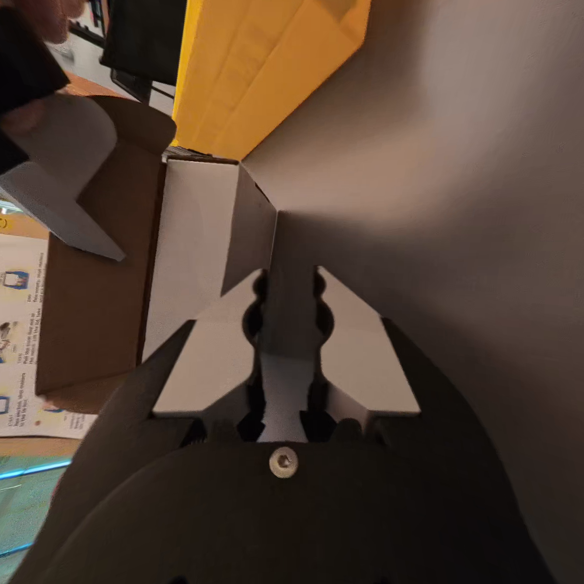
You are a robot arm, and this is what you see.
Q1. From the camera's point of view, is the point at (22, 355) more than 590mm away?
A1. No

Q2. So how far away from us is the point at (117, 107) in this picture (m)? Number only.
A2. 0.124

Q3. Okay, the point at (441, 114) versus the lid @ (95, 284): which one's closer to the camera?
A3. point at (441, 114)

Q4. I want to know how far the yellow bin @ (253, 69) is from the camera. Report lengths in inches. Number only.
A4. 8.0

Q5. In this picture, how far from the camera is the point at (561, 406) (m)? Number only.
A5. 0.075

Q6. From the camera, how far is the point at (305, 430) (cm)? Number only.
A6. 17.9

